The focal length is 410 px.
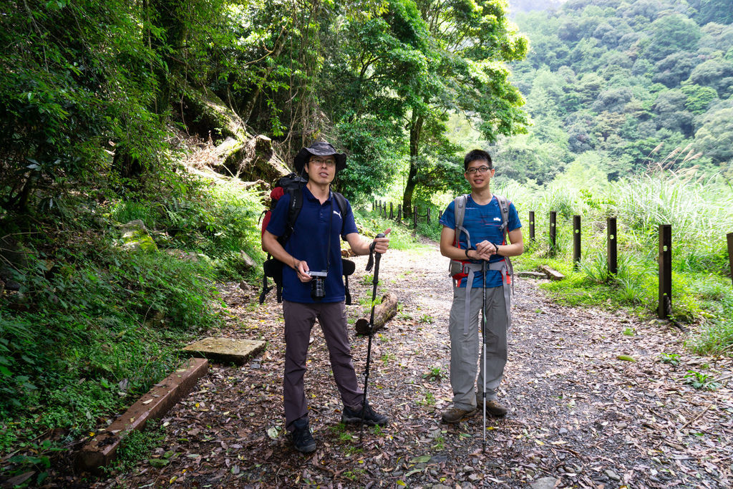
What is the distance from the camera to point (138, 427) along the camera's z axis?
111 inches

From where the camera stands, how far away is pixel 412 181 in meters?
19.8

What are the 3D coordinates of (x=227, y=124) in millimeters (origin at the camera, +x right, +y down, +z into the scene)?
(-3557, -3054, 10438)

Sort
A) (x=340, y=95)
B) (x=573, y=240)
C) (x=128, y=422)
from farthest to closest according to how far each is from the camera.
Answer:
1. (x=340, y=95)
2. (x=573, y=240)
3. (x=128, y=422)

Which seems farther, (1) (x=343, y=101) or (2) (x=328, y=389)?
(1) (x=343, y=101)

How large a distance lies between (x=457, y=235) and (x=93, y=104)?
391 centimetres

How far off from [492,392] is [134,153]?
463 cm

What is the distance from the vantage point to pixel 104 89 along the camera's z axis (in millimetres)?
4578

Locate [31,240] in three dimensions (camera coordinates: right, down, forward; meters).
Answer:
(-3.38, -0.04, 4.12)

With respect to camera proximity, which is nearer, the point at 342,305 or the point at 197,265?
the point at 342,305

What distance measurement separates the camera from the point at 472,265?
9.91 ft

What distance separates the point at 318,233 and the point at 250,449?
157 cm

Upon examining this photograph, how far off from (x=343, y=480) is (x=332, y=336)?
88 cm

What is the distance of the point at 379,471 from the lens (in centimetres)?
258

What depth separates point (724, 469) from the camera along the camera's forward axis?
249 centimetres

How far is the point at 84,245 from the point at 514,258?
32.0 feet

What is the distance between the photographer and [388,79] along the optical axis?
1531 cm

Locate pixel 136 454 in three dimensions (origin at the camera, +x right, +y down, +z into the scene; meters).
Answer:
(-1.49, 1.36, 2.64)

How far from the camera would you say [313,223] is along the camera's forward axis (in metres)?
2.73

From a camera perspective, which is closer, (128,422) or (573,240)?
(128,422)

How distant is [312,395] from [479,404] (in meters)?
1.42

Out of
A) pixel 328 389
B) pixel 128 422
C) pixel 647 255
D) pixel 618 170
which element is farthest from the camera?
pixel 618 170

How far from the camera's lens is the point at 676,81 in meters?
36.1
